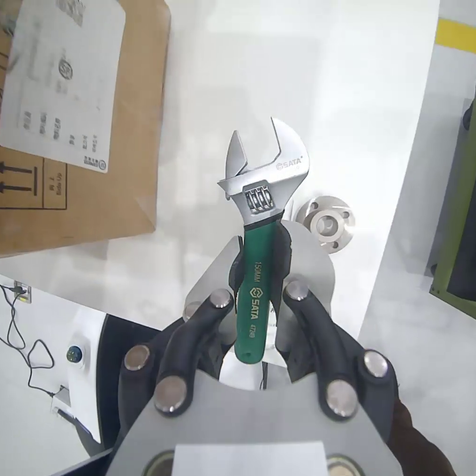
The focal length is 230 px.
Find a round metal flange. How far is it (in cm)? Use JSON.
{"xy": [327, 217], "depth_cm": 20.2}
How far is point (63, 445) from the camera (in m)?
1.091
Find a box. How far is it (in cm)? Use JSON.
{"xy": [34, 201], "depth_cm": 12.6}
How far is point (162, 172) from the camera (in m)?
0.243
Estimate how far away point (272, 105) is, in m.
0.217
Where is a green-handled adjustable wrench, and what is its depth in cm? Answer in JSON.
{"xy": [262, 191], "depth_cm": 11.9}
